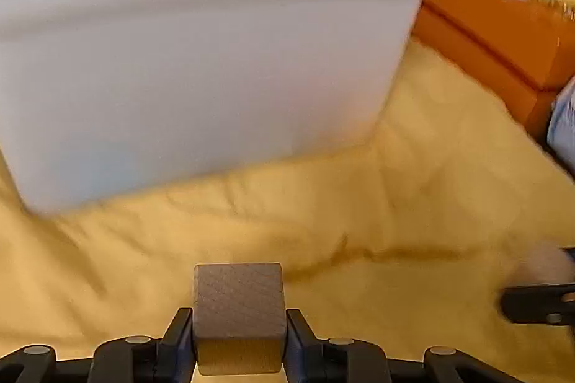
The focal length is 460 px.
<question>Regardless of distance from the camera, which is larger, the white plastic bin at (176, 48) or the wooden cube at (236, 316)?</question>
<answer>white plastic bin</answer>
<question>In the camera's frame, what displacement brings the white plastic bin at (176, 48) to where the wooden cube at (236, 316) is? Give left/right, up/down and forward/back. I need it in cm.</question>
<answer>3 to the right / 10 down / 7 back</answer>
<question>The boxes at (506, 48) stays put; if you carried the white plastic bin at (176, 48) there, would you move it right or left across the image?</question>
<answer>right</answer>
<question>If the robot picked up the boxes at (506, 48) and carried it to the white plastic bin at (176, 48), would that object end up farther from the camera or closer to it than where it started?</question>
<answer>closer</answer>
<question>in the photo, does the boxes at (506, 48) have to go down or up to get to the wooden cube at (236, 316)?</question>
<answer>down</answer>
